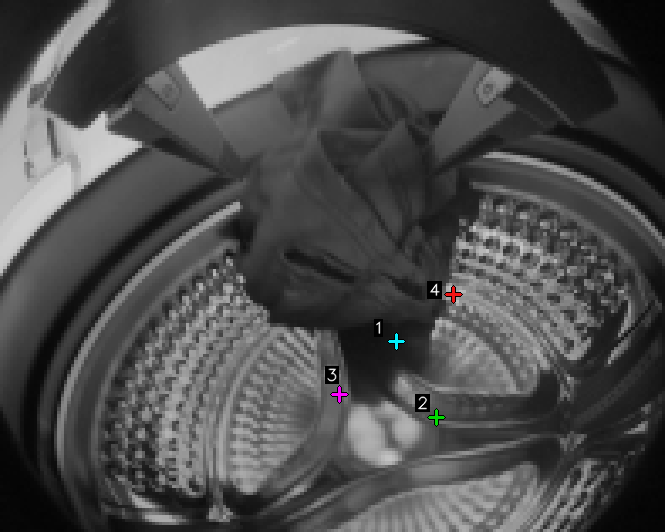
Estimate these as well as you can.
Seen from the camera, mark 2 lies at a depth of 13.2 centimetres.
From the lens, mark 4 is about 26.1 centimetres away.
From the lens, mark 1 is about 22.5 centimetres away.
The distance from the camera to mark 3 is 17.2 centimetres.
